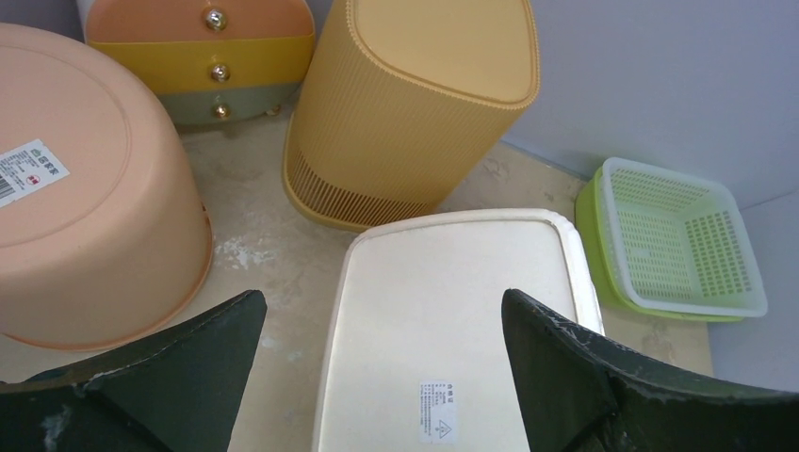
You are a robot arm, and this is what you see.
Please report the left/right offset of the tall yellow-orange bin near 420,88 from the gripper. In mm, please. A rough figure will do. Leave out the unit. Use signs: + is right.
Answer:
21
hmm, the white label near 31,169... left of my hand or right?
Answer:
left
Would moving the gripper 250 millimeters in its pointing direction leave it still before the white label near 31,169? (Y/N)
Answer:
N
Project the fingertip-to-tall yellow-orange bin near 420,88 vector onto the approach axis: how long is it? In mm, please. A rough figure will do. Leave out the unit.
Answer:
240
